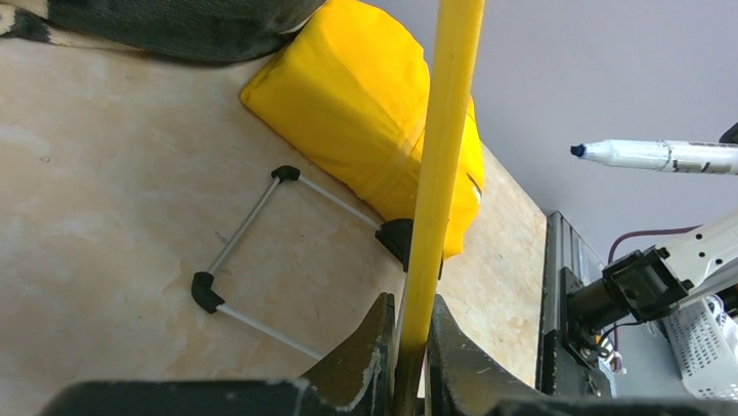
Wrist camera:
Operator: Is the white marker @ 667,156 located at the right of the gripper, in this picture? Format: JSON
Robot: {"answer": true}
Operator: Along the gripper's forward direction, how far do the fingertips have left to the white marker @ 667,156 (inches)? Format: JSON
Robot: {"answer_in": 1.0}
